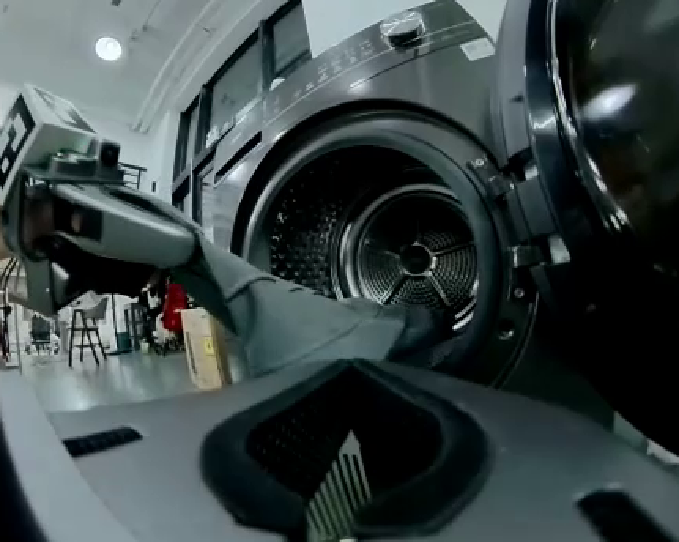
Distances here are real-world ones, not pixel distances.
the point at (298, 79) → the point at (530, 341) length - 49.9 cm
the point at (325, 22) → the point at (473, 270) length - 223.2 cm
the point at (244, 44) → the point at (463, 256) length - 452.6 cm
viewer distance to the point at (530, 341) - 19.2 cm
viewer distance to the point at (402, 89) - 24.1 cm
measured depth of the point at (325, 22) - 135.8 cm
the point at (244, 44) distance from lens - 269.8 cm
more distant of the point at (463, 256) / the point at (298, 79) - the point at (463, 256)
